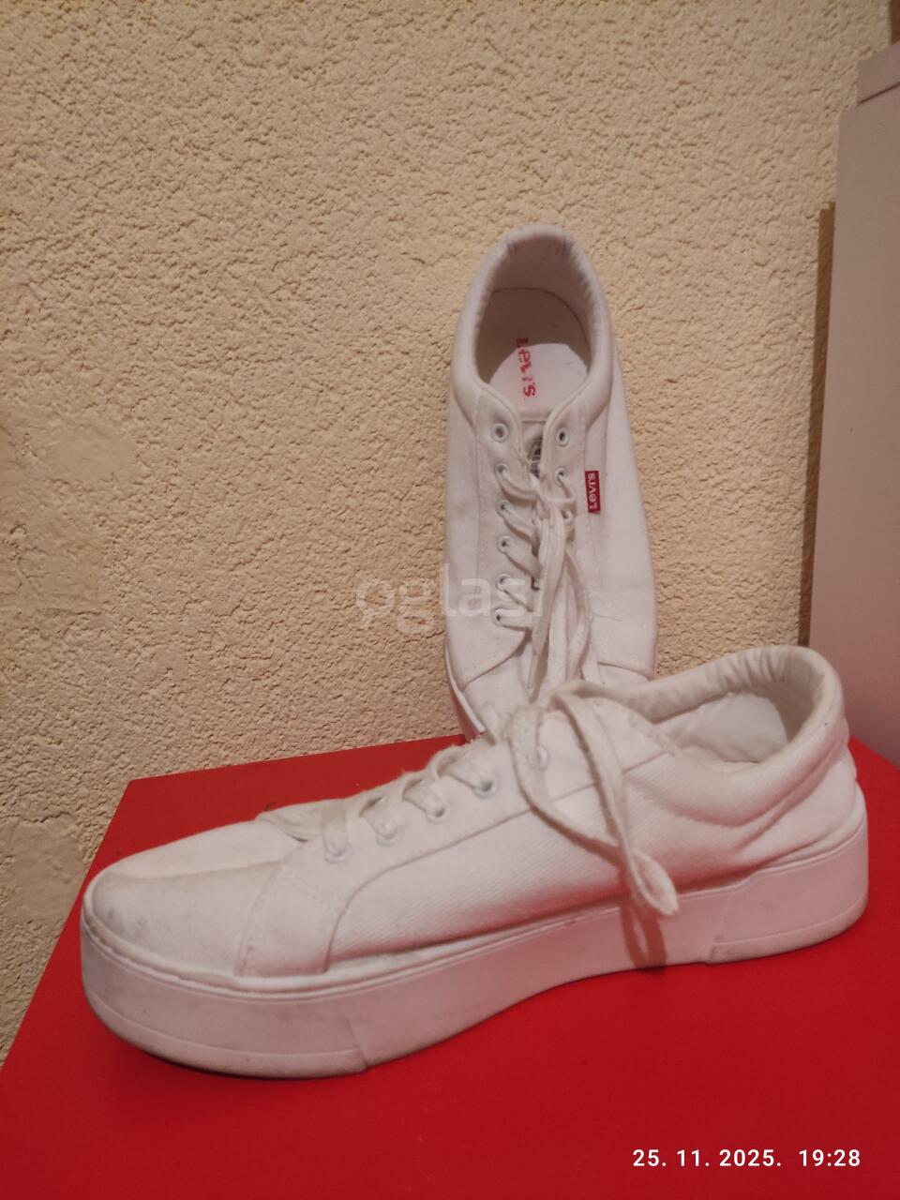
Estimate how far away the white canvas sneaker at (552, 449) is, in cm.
44.0
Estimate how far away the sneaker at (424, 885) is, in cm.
31.1
